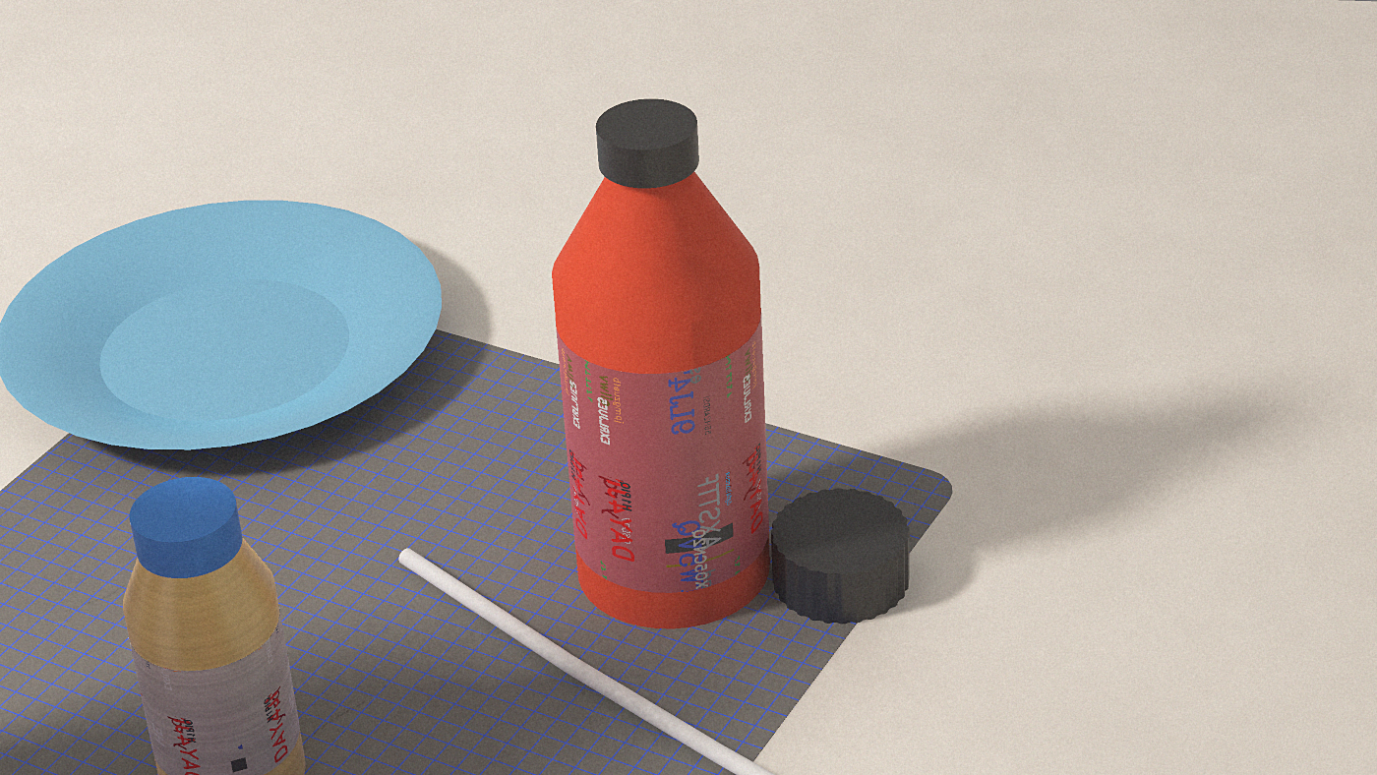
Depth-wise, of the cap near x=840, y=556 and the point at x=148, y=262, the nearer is the cap near x=840, y=556.
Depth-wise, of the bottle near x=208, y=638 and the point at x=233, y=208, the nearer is the bottle near x=208, y=638.
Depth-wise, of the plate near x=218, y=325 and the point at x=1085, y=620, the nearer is the point at x=1085, y=620.
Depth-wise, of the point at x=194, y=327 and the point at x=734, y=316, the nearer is the point at x=734, y=316.
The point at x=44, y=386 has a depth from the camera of 0.99 m.
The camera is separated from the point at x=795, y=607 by 0.89 m.
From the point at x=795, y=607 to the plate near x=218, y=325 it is 0.27 m.
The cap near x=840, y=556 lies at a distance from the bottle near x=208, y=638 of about 0.21 m.
